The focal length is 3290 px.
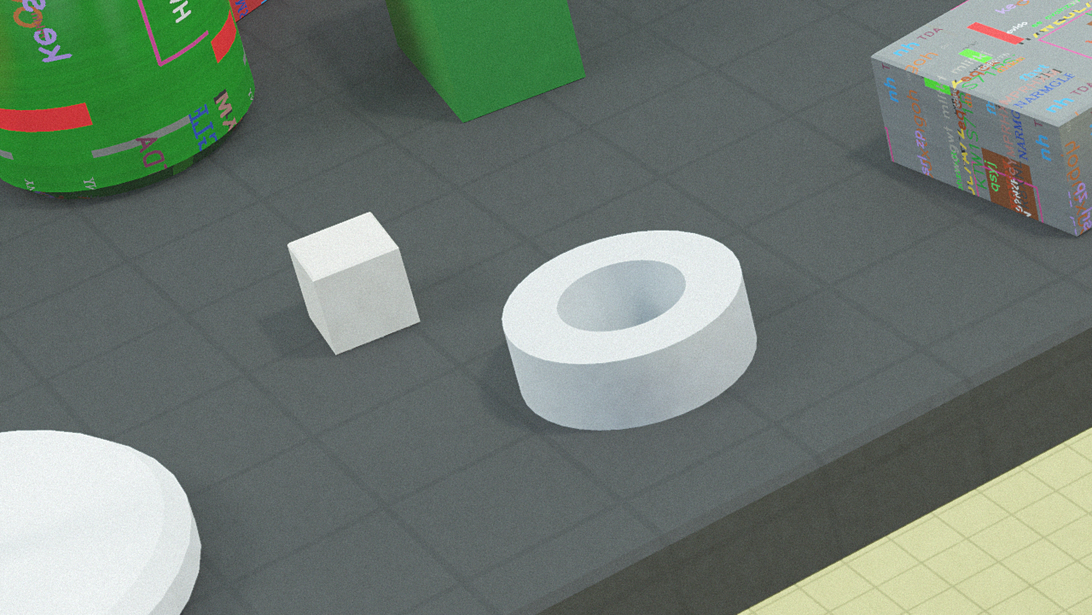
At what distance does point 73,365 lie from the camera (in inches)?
34.12

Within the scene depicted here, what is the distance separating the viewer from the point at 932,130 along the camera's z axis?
0.835 m

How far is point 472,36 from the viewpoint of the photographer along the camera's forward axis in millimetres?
923

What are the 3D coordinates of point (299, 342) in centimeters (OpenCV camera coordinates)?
(-6.4, 0.9, 84.9)

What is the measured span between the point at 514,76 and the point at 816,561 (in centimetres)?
22.5

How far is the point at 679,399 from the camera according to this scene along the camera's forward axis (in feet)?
2.548

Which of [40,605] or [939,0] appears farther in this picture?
[939,0]

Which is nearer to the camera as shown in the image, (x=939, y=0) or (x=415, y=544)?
(x=415, y=544)

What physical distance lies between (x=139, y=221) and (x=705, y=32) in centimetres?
17.1

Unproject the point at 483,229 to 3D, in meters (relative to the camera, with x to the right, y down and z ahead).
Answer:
(-0.017, -0.021, 0.878)

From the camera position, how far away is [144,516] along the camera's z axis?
2.495ft

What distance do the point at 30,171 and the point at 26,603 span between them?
23.0 cm

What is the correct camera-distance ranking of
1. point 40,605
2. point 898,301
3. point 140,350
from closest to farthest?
point 40,605, point 898,301, point 140,350

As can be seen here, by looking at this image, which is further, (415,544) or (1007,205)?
(1007,205)

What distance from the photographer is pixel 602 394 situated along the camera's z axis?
77.5cm

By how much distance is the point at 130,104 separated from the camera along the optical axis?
0.928m

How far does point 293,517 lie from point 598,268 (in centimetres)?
9.8

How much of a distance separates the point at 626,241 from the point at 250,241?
0.438ft

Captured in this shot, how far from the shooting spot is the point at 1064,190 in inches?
31.48

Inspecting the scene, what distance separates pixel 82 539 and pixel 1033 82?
0.257m

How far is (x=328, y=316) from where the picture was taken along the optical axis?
0.833 m

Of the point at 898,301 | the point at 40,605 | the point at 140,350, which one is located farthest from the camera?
the point at 140,350

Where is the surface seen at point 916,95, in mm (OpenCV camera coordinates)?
(94, -54, 833)
